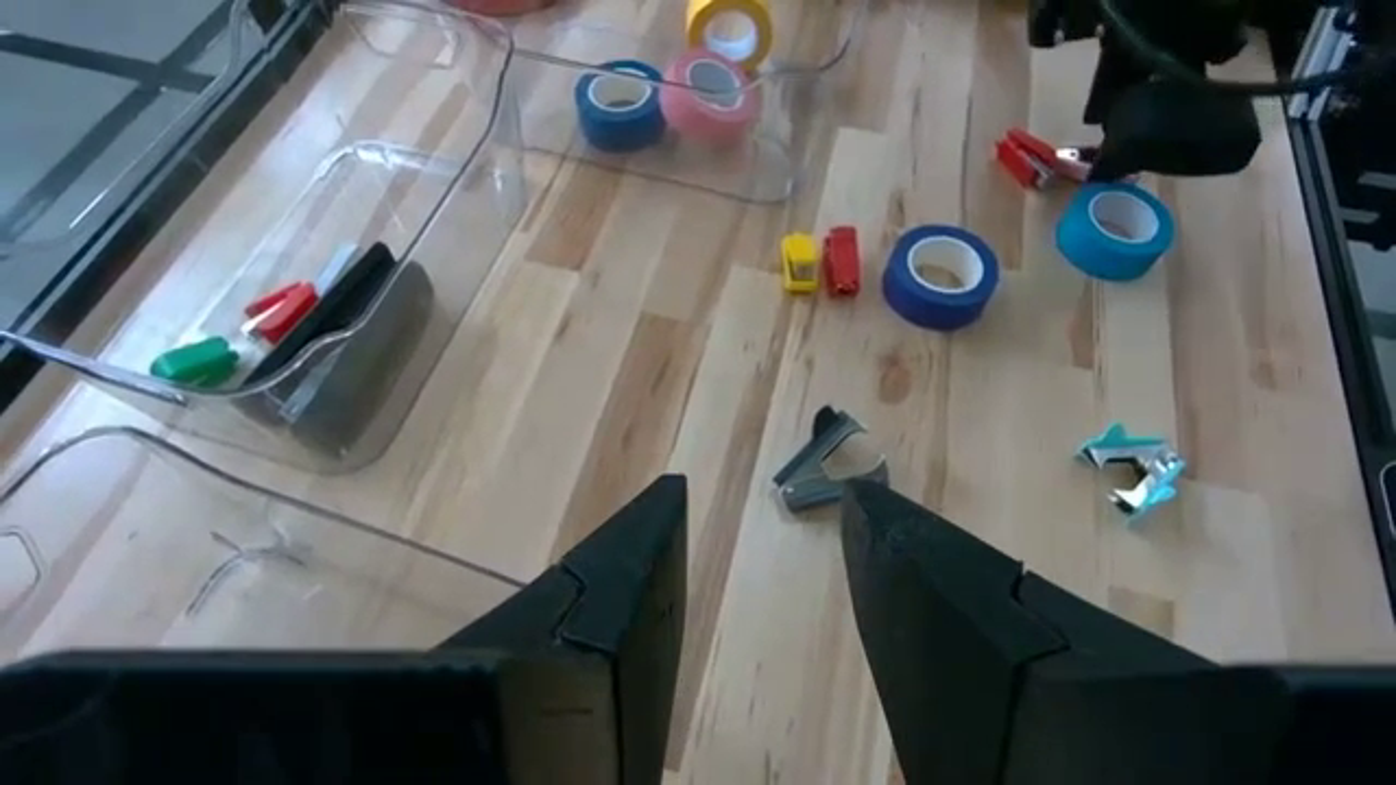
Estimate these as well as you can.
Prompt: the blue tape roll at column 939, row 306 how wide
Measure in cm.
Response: about 6.1 cm

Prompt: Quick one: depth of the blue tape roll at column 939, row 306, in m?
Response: about 0.410 m

